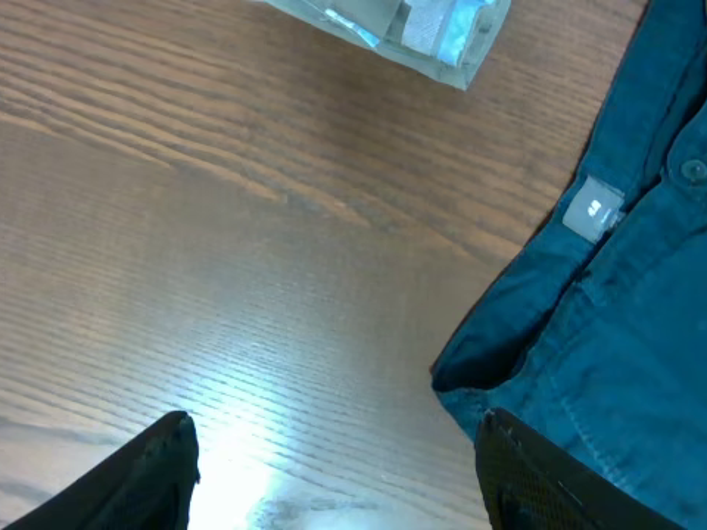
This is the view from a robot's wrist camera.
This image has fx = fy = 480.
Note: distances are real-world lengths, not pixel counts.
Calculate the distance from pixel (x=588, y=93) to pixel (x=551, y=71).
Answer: Somewhere around 1.2 in.
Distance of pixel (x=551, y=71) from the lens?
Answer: I'd estimate 13.2 in.
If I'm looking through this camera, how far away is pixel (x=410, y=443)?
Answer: Estimated at 13.0 in.
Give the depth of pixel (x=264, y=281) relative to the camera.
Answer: It's roughly 12.6 in from the lens.
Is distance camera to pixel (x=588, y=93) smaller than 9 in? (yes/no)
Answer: no
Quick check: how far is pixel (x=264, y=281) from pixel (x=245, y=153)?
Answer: roughly 3.4 in
